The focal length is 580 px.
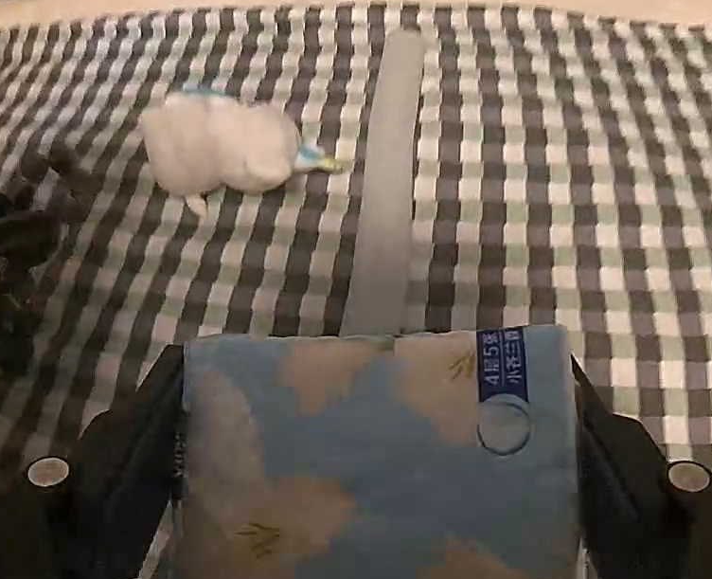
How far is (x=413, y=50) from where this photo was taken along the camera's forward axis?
27.8 centimetres

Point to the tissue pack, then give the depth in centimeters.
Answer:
(380, 469), 9.6 centimeters

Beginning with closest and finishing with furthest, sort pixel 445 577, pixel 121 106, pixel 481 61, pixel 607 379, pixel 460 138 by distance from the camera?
pixel 445 577 < pixel 607 379 < pixel 460 138 < pixel 481 61 < pixel 121 106

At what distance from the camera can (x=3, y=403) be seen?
204 mm

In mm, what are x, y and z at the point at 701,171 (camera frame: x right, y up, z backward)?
(157, 49, -229)

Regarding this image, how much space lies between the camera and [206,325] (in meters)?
0.222

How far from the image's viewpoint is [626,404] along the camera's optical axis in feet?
0.604

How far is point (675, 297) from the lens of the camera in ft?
0.658

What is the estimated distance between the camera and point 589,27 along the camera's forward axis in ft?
0.924

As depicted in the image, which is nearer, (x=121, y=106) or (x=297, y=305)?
(x=297, y=305)

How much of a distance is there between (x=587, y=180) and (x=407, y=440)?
7.08 inches

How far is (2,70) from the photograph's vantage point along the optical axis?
331 mm

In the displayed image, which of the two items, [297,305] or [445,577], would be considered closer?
[445,577]

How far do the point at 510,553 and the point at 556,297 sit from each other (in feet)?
0.457

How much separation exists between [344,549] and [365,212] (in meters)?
0.165

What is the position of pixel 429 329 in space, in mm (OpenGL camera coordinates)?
(27, -15, -214)

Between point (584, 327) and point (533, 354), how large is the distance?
11.7cm

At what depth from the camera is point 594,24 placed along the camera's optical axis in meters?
0.282
